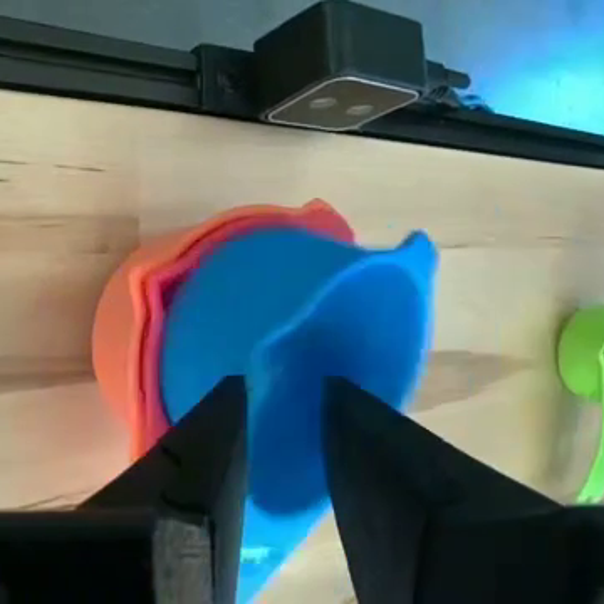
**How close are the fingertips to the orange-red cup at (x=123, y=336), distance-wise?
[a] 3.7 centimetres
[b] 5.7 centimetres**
b

